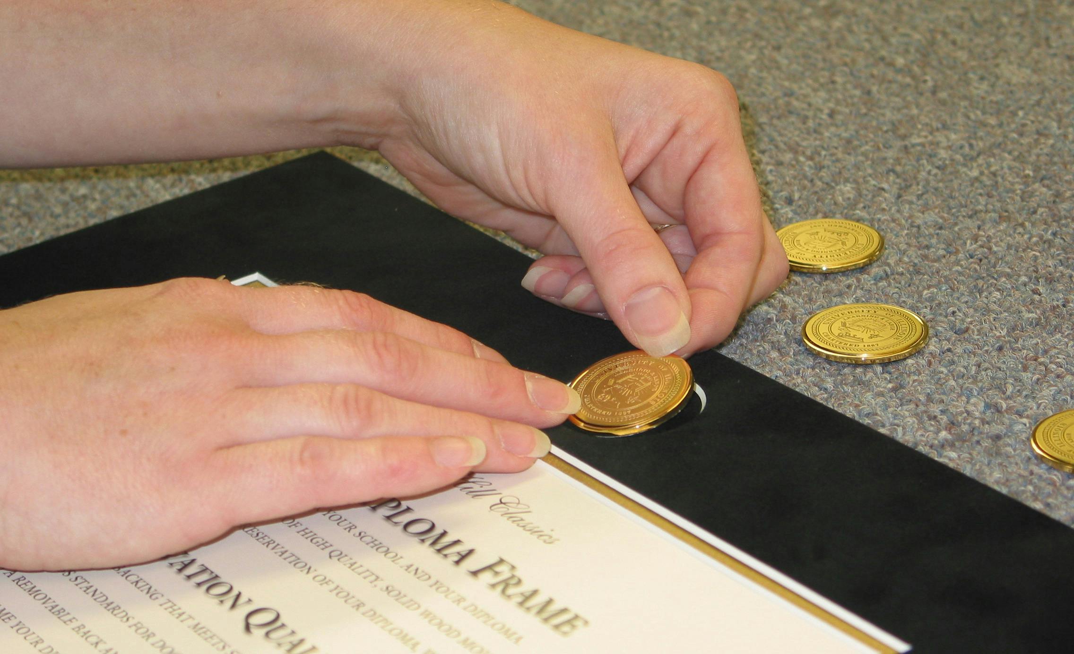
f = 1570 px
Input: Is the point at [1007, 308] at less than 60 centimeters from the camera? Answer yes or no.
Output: yes
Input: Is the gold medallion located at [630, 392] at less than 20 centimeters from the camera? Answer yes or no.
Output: no
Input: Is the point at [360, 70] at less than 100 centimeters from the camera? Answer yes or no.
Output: yes
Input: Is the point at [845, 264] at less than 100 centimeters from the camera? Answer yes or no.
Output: yes
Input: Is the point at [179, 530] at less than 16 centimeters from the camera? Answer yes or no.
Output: no
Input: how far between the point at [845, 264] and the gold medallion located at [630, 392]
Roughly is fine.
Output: That's roughly 9 centimeters.
